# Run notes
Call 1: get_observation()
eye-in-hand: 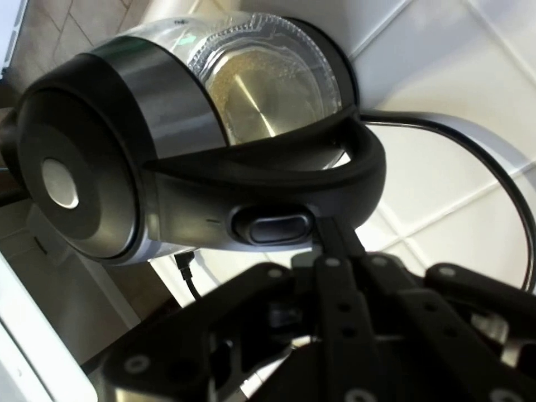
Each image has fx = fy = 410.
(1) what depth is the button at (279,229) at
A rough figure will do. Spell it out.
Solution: eighteen centimetres
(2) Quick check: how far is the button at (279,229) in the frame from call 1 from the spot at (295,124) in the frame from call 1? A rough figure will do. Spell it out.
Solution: seventeen centimetres
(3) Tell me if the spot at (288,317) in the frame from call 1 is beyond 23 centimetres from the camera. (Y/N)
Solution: N
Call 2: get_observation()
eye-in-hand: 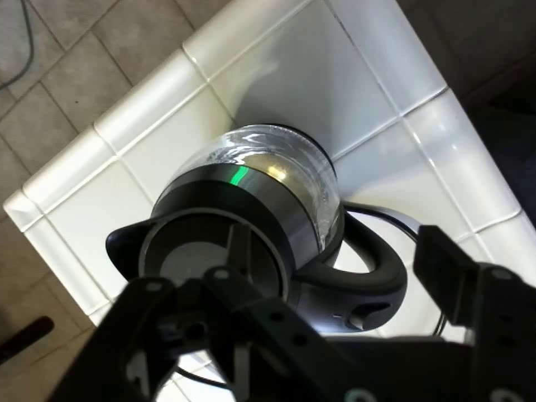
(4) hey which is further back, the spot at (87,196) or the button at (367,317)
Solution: the spot at (87,196)
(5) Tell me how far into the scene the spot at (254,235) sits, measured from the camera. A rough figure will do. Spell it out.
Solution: twenty-five centimetres
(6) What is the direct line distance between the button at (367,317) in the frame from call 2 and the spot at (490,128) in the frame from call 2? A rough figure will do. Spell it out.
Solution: eighty-two centimetres
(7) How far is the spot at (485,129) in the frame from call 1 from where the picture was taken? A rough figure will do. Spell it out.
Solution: thirty-two centimetres
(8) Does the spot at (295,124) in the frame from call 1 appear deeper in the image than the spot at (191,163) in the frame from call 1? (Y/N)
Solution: Y
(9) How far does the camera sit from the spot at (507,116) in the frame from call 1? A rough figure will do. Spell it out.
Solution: thirty-one centimetres
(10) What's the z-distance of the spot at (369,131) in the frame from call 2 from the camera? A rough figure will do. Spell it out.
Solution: forty-five centimetres
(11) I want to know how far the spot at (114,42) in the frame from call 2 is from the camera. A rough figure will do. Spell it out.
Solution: one hundred forty-five centimetres
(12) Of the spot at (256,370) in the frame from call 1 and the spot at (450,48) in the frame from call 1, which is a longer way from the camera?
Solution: the spot at (450,48) in the frame from call 1
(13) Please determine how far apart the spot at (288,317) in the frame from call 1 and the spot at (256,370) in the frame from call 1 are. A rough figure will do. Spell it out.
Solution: two centimetres
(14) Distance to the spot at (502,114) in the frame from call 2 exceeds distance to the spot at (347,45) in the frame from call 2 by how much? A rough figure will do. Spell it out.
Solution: fifty-three centimetres
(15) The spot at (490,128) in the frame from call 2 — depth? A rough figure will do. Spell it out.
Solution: ninety-three centimetres
